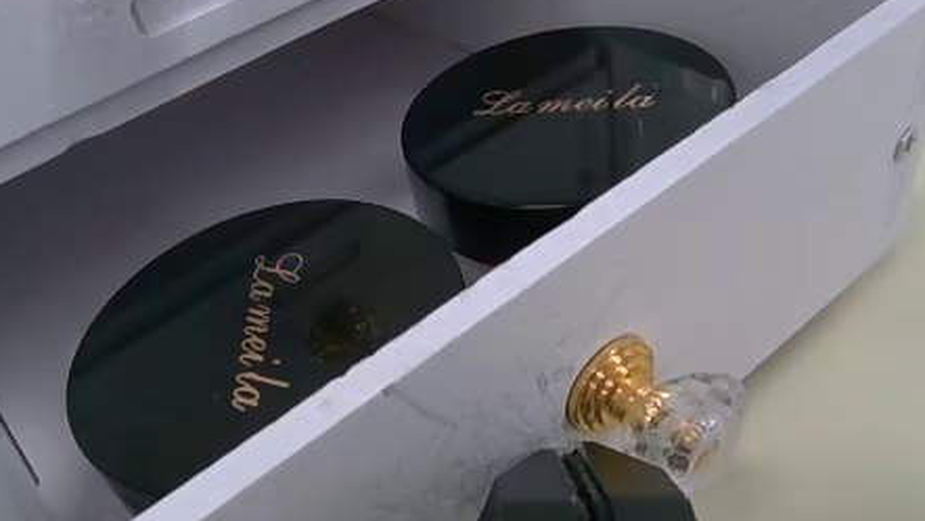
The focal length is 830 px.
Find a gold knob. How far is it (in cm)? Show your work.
Pixel: (677, 421)
Edges: (587, 366), (726, 443)
Span in the image = √((726 - 587)² + (443 - 366)²) = 159 px
Physical span ≈ 1.9 cm
Distance = focal length × physical span / span in the image = 830 × 1.9 / 159 = 9.9 cm
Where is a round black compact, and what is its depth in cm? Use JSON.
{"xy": [532, 126], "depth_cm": 11.8}
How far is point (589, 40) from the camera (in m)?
0.128
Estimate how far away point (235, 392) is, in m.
0.095
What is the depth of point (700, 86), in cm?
11.9
